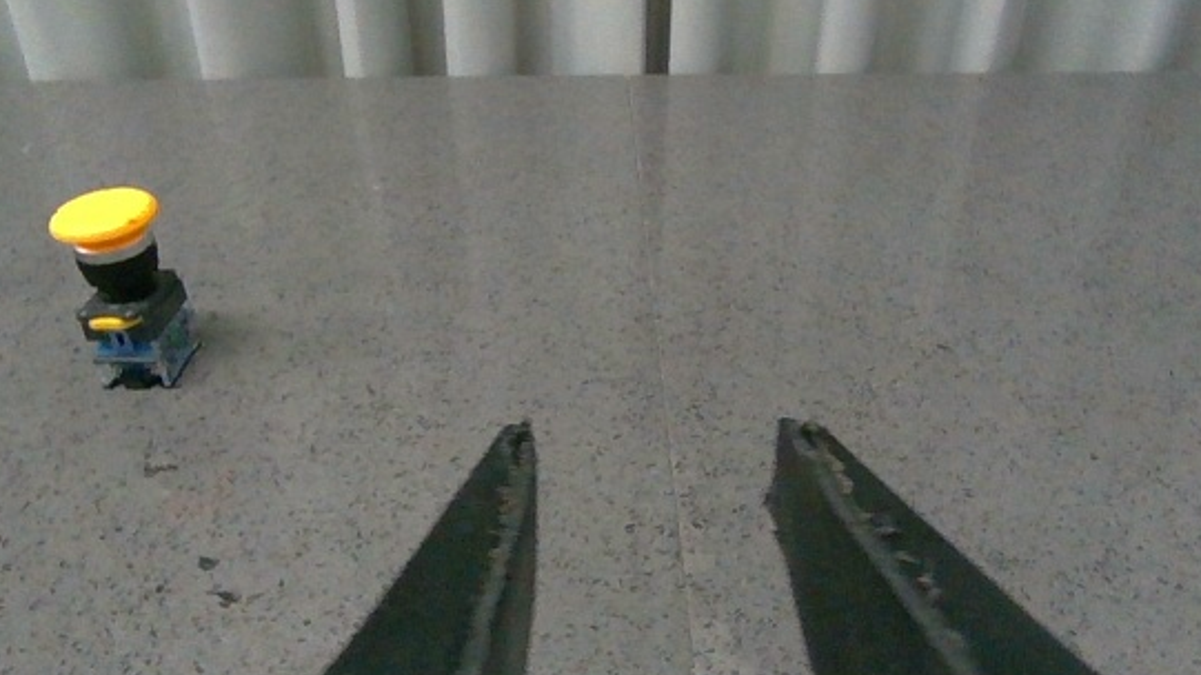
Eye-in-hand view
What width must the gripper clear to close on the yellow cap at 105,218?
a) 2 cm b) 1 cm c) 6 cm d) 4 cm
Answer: d
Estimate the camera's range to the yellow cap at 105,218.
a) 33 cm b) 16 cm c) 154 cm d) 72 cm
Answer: a
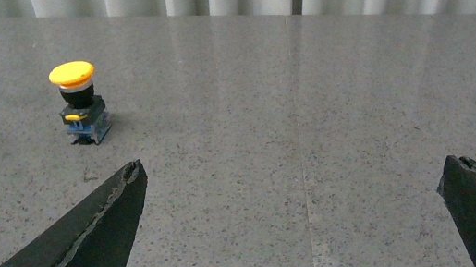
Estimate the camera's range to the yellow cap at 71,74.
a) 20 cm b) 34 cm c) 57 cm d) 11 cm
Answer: b
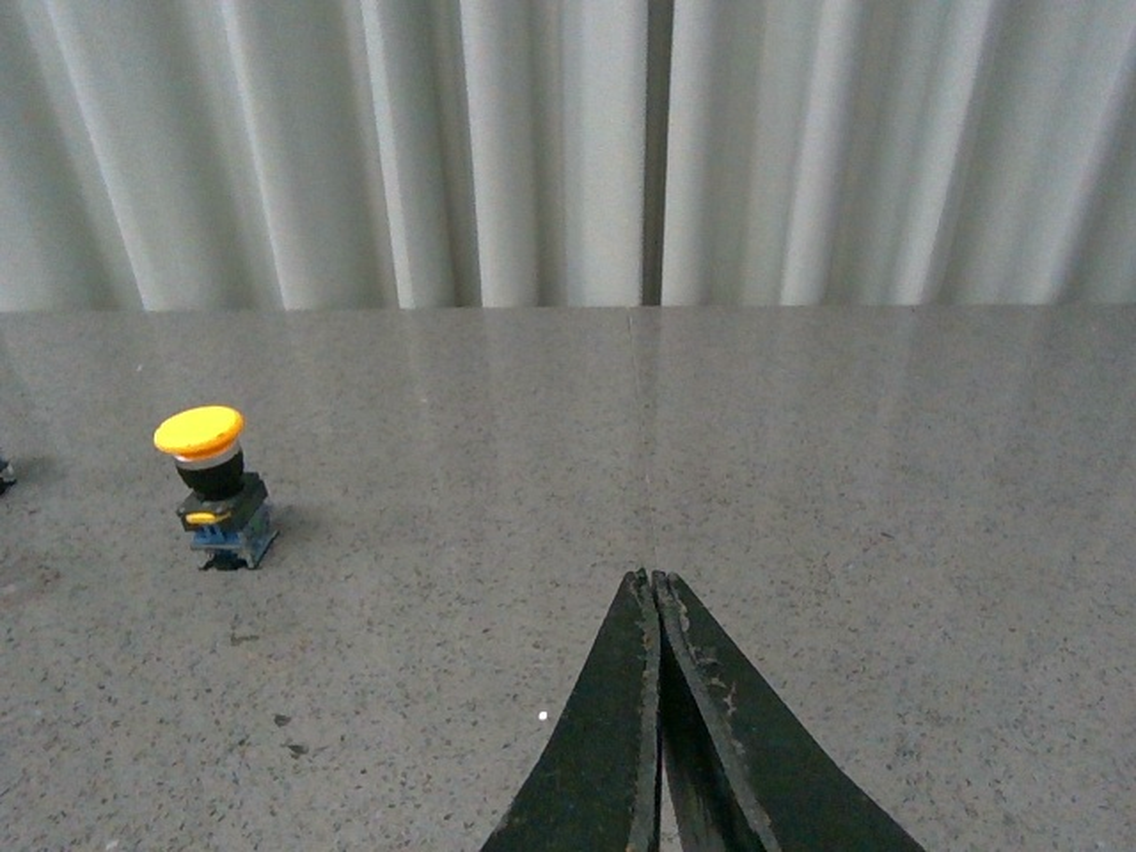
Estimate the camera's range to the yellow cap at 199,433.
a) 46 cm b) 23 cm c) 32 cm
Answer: c
